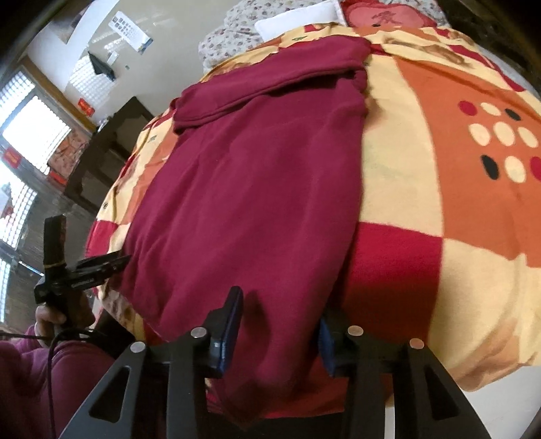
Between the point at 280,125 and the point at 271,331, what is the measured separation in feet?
0.672

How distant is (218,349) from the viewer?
0.073 metres

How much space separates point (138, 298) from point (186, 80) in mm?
1714

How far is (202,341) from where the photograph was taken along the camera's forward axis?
7.4 cm

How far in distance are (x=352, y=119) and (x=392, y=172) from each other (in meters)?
0.070

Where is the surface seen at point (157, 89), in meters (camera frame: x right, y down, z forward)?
(-0.975, -1.280, 1.221)

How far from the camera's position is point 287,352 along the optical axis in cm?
10.3

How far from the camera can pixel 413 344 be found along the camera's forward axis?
0.209ft

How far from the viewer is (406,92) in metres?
0.168

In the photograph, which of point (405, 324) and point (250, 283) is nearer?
point (405, 324)

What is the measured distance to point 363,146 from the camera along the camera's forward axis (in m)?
0.153

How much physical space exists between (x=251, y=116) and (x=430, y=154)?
0.733ft

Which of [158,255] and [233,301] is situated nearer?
[233,301]

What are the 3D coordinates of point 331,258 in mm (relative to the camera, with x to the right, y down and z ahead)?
(35, 11, 117)

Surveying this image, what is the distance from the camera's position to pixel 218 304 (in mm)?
151

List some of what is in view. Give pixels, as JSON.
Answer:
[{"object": "white pillow", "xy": [298, 17]}]

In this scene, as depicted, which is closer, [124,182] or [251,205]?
[251,205]

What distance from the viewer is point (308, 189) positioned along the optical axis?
0.153 meters
